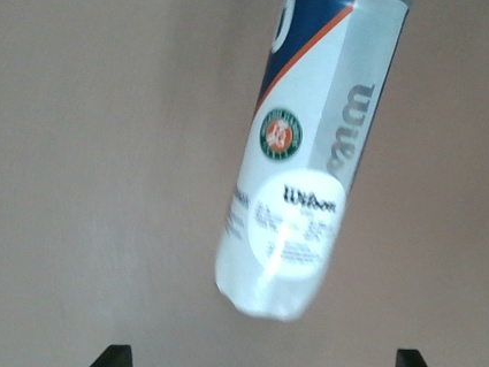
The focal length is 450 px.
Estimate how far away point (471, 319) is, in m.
0.409
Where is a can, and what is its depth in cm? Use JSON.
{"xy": [342, 14], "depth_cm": 23.9}
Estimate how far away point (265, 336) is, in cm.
37.7
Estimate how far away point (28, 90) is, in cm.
28.5
